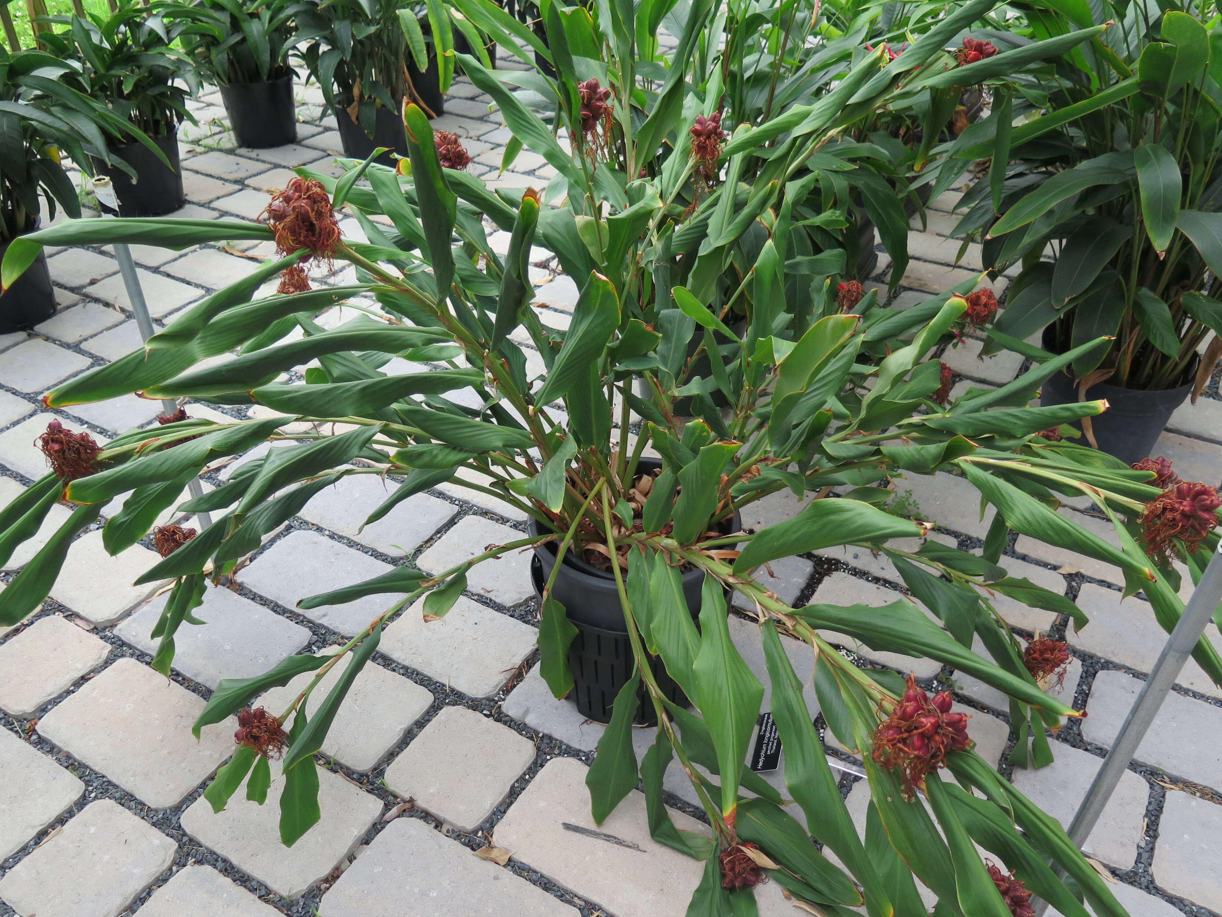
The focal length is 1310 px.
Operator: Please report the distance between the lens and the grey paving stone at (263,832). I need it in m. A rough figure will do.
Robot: 1.6
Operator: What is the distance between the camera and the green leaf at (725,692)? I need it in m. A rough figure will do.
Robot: 1.2
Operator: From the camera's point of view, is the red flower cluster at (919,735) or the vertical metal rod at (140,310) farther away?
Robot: vertical metal rod
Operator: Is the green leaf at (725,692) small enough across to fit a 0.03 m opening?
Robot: no
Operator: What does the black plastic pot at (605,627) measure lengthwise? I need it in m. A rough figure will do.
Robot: 0.3
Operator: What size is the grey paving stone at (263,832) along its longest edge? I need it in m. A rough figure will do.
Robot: 0.2
